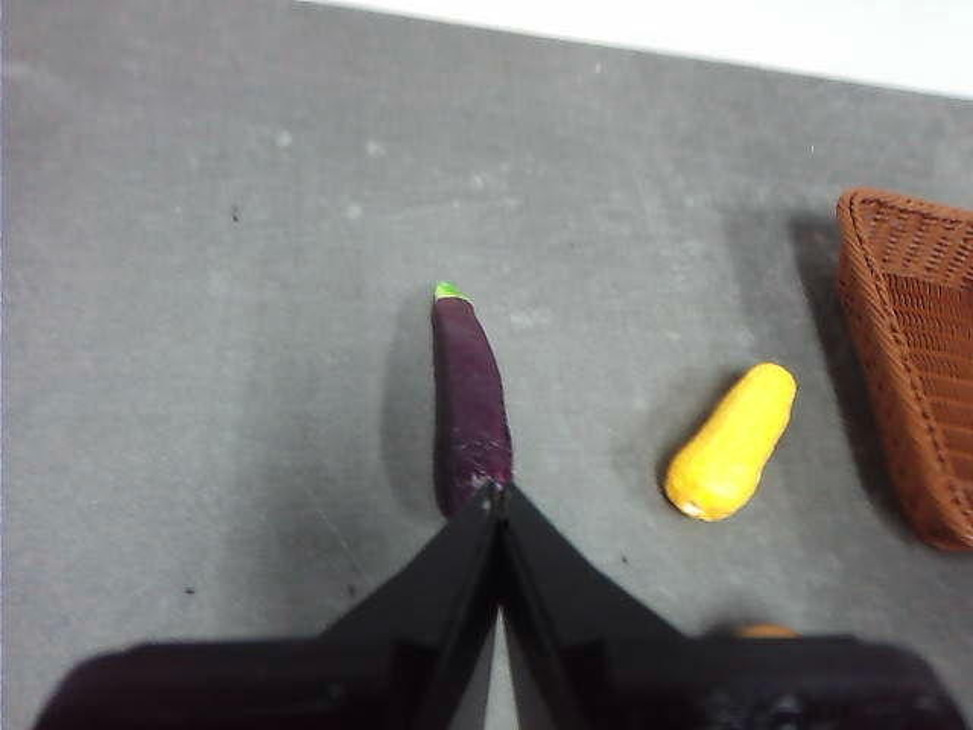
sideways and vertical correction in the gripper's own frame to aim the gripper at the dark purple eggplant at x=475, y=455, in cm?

left 1.2 cm and down 9.5 cm

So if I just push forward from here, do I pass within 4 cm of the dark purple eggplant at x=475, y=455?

no

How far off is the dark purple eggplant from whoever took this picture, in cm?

35.4 cm

